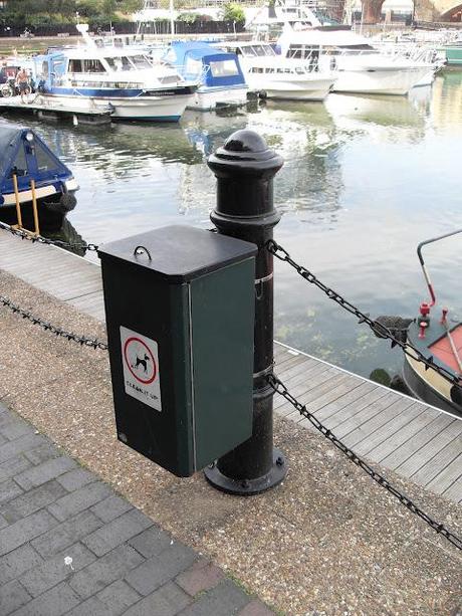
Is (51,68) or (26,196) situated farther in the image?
(51,68)

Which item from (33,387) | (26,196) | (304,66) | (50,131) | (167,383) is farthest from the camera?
(304,66)

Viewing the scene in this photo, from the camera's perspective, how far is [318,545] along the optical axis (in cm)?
327

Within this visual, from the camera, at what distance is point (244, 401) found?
3.16 metres

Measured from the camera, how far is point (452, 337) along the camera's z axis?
692 cm

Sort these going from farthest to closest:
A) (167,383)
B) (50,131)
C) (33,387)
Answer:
(50,131) > (33,387) > (167,383)

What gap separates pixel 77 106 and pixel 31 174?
57.3 ft

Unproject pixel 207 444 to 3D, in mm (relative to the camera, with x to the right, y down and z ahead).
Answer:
(-109, 632, 3037)

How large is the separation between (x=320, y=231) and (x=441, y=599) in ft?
36.6

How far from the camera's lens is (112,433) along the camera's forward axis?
13.9 ft

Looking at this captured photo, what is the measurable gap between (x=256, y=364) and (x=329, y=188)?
14806 mm

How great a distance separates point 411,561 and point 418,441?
1.48 meters

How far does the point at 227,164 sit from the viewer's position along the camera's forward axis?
296cm

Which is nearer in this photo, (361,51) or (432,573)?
(432,573)

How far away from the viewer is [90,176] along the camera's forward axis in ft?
63.5

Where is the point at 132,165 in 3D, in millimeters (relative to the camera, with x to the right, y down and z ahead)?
(-3140, -4527, 20828)

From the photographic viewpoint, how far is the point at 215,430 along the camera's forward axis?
3.05 m

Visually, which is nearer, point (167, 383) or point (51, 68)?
point (167, 383)

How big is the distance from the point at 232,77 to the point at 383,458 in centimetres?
3022

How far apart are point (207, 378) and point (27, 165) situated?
10.3 m

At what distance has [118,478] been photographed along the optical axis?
3.77m

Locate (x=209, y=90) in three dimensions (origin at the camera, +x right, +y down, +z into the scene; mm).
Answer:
(-1007, -10120, 30609)

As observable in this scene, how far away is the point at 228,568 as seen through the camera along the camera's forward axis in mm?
3096
